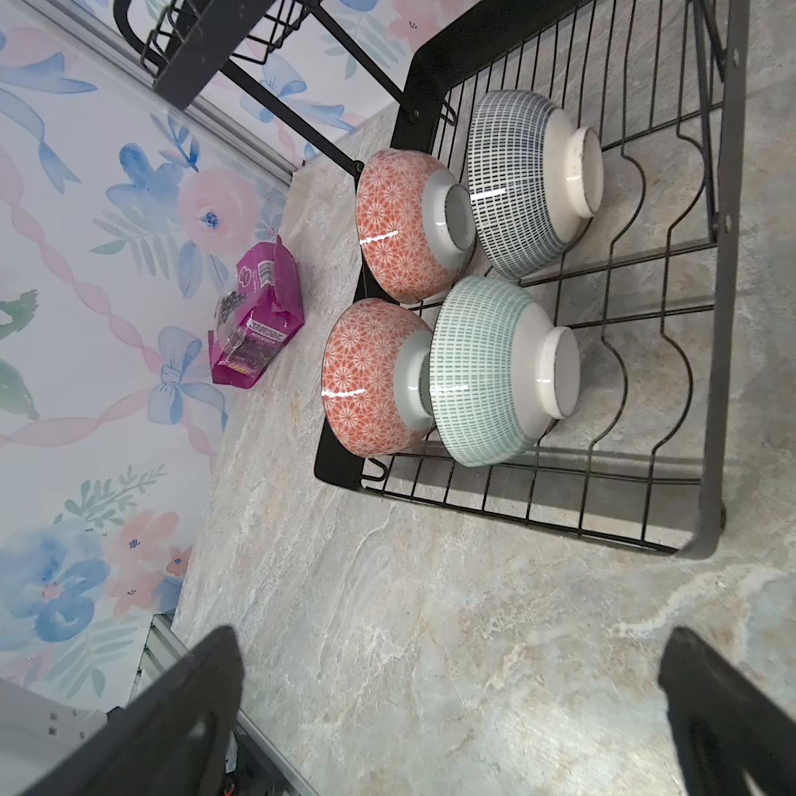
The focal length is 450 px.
Does the bowl at (504, 360) lie on the left-hand or right-hand side of the gripper?
a: right
b: left
Answer: a: right
How far in front of the tool tip does the bowl at (504, 360) sit along the approach axis, ignoring sideways offset?
a: 236 millimetres
b: 77 millimetres
c: 112 millimetres
d: 163 millimetres
Answer: d: 163 millimetres
